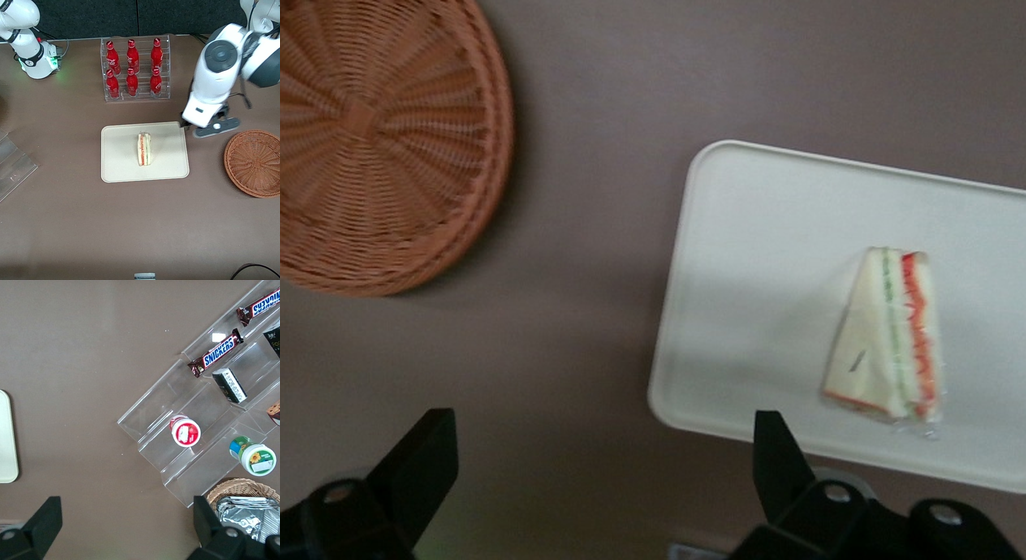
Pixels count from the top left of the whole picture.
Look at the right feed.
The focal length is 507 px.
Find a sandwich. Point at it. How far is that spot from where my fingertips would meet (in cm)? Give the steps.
Where the fingertips would meet: at (609, 416), depth ~ 16.3 cm
Sandwich: at (888, 352), depth ~ 37.1 cm
Ahead = object depth - fingertip depth = 37.1 - 16.3 = 20.8 cm
Right of the fingertips ~ 19.1 cm
Down from the fingertips ~ 2.0 cm
Distance = sqrt(ahead**2 + right**2 + down**2) = sqrt(20.8**2 + 19.1**2 + 2.0**2) = 28.3 cm
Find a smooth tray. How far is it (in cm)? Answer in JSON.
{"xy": [748, 260], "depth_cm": 44.2}
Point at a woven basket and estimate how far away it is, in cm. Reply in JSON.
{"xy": [351, 104], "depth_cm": 43.5}
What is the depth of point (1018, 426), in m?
0.448
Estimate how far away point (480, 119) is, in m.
0.424
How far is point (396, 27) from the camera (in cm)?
41.8
